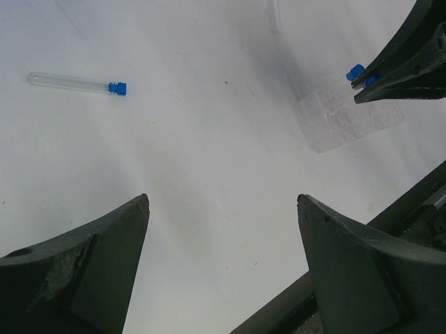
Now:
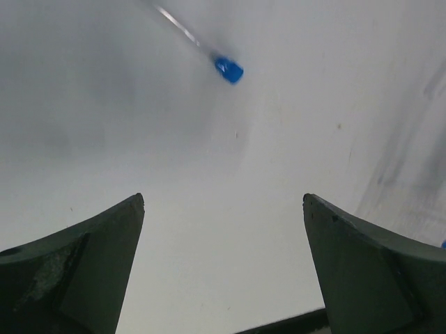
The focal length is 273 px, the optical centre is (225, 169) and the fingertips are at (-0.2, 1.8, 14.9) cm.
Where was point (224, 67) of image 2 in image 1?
[112, 88]
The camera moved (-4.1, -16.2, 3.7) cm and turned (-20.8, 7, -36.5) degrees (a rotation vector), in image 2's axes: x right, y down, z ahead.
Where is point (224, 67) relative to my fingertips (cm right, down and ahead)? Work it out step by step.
In image 1: (112, 88)
Lens distortion: small
With the camera's turn undone = (112, 88) rotated by (20.8, -7, 36.5) degrees = (169, -129)
Shift in y = -129 - 67 = -196 px
Pixels from centre = -129 - 169 = -298 px
Depth = (focal length * move down - pixels from centre * move ahead) / shift = (273 * (-16.2) - (-298) * 3.7) / (-196) = (-4422.6 - (-1102.6)) / (-196) = -3320 / (-196) = 16.9 cm
Right of the camera = (x - centre x) * depth / focal length = (224 - 225) * 16.9 / 273 = -0.1 cm
Down from the camera = (y - centre y) * depth / focal length = (67 - 169) * 16.9 / 273 = -6.3 cm
From the fingertips = (right, down, depth) - fingertips = (-0.1, -6.3, 16.9) - (-0.2, 1.8, 14.9) = (0.1, -8.1, 2.0) cm
Between the fingers? no
